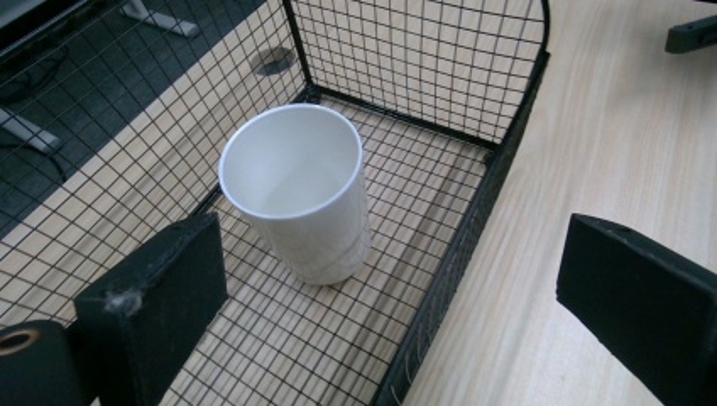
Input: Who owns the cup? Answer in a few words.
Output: Can't tell from the photo.
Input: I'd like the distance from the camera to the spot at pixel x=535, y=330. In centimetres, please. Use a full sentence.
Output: The spot at pixel x=535, y=330 has a depth from the camera of 23 centimetres.
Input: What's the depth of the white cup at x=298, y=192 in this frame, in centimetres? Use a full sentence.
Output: From the viewpoint of this photo, the white cup at x=298, y=192 is 26 centimetres away.
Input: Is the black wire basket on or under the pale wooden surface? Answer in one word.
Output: On
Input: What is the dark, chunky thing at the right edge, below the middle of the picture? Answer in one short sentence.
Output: It is one of the gripper's black fingers.
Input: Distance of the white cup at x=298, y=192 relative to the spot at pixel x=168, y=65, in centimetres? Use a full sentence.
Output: The 3D distance between the spot at pixel x=168, y=65 and the white cup at x=298, y=192 comes to 148 centimetres.
